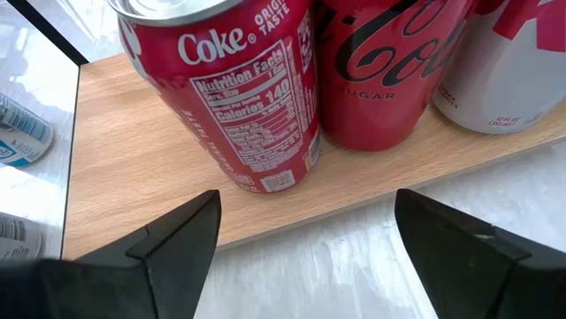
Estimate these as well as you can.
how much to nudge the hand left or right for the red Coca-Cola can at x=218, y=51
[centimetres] 2.9 cm left.
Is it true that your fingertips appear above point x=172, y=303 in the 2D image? Yes.
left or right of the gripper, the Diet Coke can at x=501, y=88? Right.
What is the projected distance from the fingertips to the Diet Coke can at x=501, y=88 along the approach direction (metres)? 0.046 m.
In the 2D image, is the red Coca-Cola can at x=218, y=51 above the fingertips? Yes.
